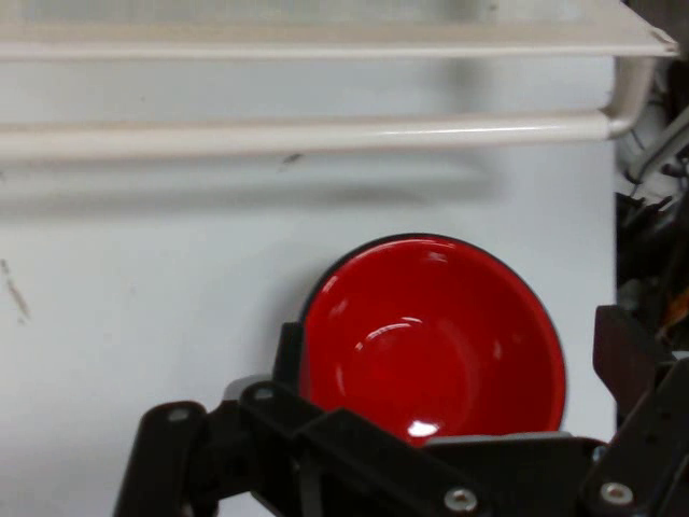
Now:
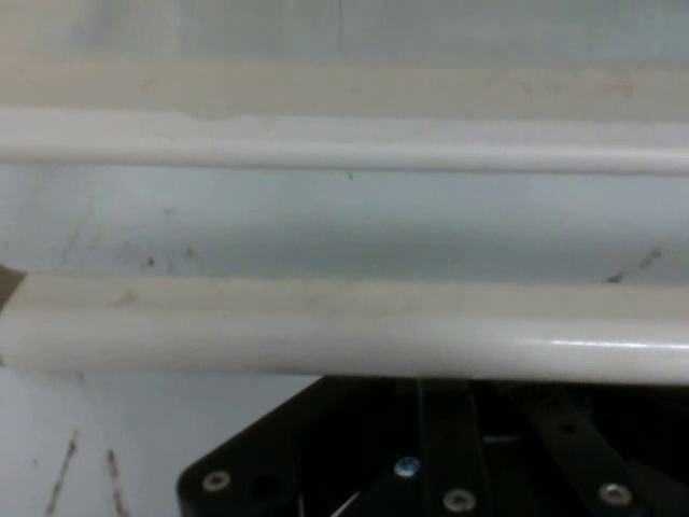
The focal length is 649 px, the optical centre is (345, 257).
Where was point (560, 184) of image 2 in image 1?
[279, 102]
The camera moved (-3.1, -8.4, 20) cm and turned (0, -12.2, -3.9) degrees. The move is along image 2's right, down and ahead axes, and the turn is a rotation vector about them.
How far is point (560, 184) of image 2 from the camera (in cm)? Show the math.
Same point in image 1: (279, 102)
Lens distortion: small
Corrected for the turn = (279, 102) rotated by (0, 12.2, 3.9) degrees = (428, 102)
Shift in x = 428 − 560 = -132 px
Pixels from centre = 428 − 345 = 83 px
Depth = (focal length × move right − pixels from centre × move ahead) / shift = (649 × (-3.1) − 83 × 20) / (-132) = (-2011.9 − 1660) / (-132) = -3671.9 / (-132) = 27.8 cm
